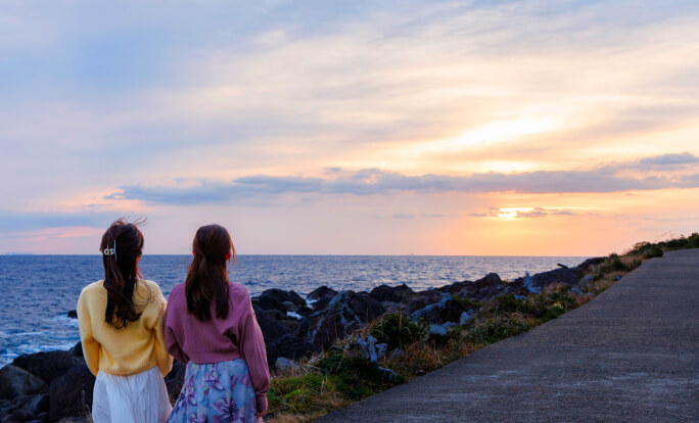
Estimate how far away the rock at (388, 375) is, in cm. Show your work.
Edge pixels: (378, 368), (401, 380)
Physical size ≈ 29.0 cm
Apparent size = √((401 − 378)² + (380 − 368)²) = 26 px
Focal length ≈ 630 px
Depth = focal length × physical size ÷ apparent size = 630 × 29.0 ÷ 26 = 702.7 cm
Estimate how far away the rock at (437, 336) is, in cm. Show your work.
Edge pixels: (428, 337), (448, 337)
Physical size ≈ 28.2 cm
Apparent size = 448 − 428 = 20 px
Depth = focal length × physical size ÷ apparent size = 630 × 28.2 ÷ 20 = 888.3 cm
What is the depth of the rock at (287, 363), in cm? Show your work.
Edge pixels: (274, 364), (298, 364)
Physical size ≈ 36.3 cm
Apparent size = 298 − 274 = 24 px
Depth = focal length × physical size ÷ apparent size = 630 × 36.3 ÷ 24 = 952.9 cm
